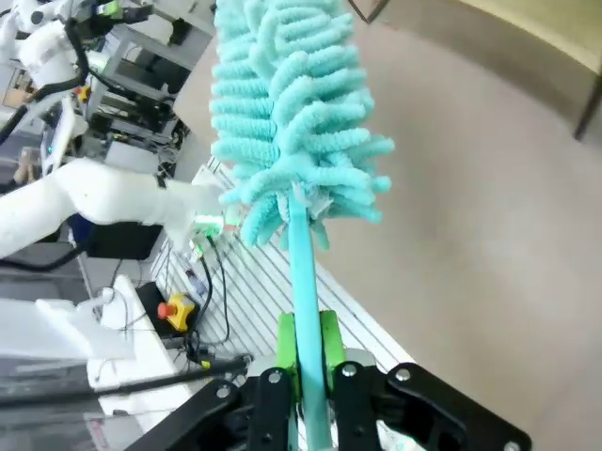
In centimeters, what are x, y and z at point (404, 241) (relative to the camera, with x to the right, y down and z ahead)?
(16.1, 0.9, 48.8)

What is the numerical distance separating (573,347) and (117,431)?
100.8 cm

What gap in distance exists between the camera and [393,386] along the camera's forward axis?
93 millimetres

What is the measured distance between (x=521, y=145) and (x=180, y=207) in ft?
2.042

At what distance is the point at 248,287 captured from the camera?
721mm

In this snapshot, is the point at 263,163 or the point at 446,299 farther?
the point at 446,299

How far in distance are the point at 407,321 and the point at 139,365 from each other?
656mm

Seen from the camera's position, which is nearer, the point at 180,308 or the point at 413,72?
the point at 413,72

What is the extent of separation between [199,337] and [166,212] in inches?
12.80

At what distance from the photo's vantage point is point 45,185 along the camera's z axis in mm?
528

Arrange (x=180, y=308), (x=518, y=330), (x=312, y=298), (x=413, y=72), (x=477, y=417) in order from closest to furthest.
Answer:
1. (x=477, y=417)
2. (x=312, y=298)
3. (x=518, y=330)
4. (x=413, y=72)
5. (x=180, y=308)

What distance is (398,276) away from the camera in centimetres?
49.2

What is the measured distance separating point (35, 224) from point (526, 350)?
2.677 feet

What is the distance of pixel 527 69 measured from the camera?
0.356 metres

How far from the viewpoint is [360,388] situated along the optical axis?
0.096 metres

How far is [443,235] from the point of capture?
447 mm

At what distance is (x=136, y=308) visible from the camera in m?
0.831

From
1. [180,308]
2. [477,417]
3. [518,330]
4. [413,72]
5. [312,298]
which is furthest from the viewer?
[180,308]

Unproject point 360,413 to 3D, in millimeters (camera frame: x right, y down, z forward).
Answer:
(18, 49, 85)

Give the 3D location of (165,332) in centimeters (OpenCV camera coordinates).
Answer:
(-33.6, 24.8, 81.7)

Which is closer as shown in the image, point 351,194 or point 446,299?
point 351,194

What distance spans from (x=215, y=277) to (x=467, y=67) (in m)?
0.671

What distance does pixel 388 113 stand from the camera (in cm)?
51.7
